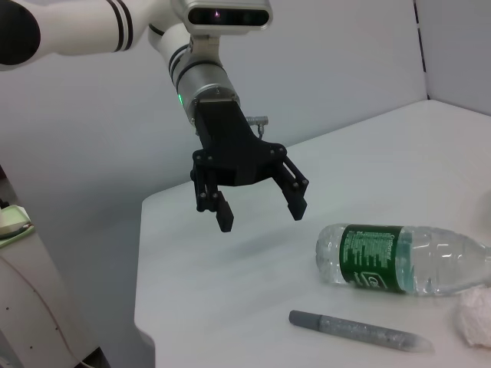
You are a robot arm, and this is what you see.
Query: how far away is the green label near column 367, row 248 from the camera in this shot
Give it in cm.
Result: It's about 43.0 cm away.
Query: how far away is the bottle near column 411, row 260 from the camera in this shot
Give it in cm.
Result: It's about 41.0 cm away.
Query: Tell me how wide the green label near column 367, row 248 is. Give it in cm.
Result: Looks like 5.0 cm.
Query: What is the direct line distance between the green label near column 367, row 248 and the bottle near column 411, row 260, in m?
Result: Looks like 0.040 m.
